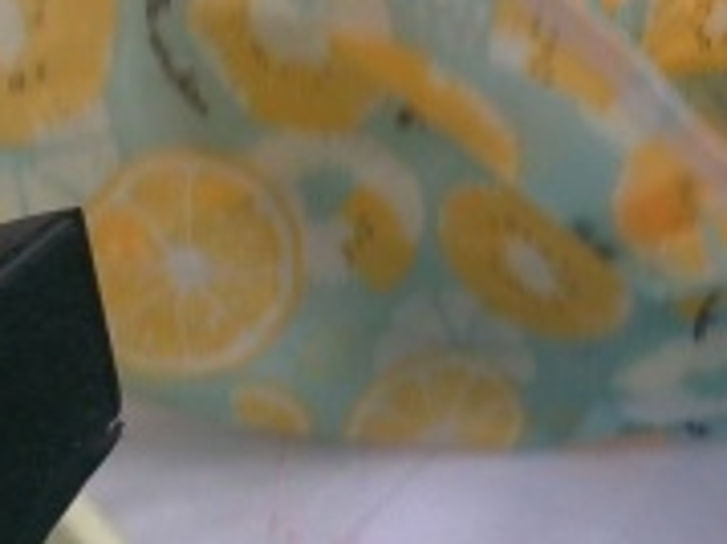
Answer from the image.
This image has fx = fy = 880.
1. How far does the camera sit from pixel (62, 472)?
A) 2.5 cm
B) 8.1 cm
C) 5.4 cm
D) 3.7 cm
B) 8.1 cm
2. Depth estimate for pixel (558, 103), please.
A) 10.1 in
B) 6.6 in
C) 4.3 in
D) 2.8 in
B) 6.6 in
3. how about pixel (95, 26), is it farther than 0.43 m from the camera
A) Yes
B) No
B) No
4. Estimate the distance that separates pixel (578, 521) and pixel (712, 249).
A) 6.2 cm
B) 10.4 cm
B) 10.4 cm
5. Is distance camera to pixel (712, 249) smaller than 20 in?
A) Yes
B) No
A) Yes
